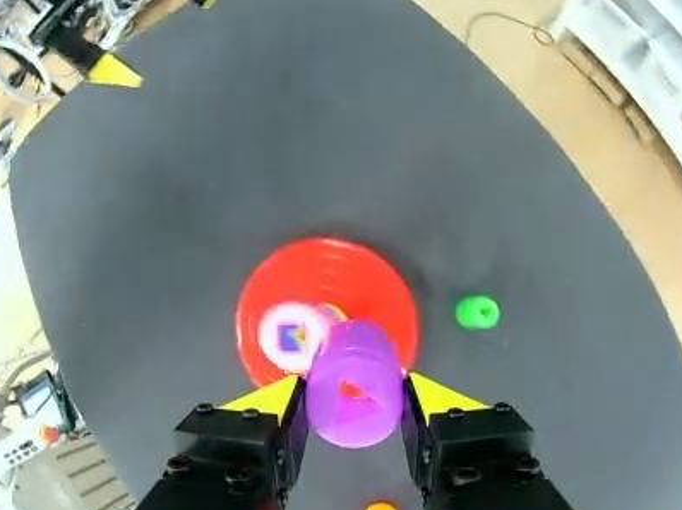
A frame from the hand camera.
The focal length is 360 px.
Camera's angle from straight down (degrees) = 10
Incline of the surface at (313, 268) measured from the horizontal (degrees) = 4
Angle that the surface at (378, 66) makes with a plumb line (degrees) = 90
